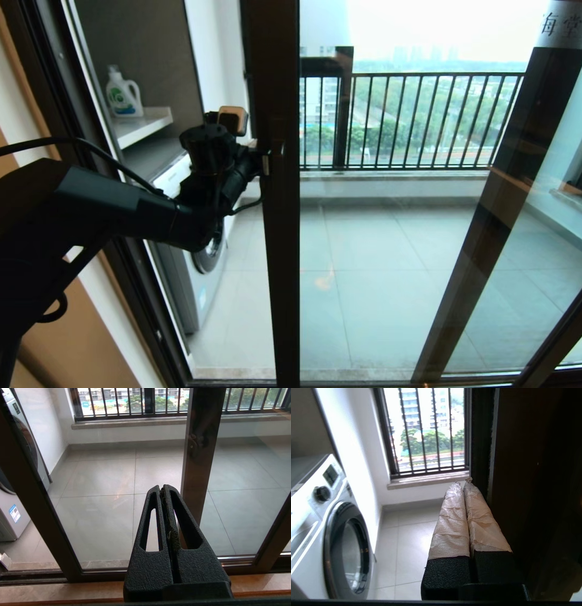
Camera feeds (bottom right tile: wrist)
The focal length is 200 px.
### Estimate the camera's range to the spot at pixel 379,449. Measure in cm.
170.8

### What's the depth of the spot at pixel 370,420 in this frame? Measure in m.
1.595

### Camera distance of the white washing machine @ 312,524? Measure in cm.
68.0

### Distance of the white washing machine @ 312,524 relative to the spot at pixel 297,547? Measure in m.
0.108

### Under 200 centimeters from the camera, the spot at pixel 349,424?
yes

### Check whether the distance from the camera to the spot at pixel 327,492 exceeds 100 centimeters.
no

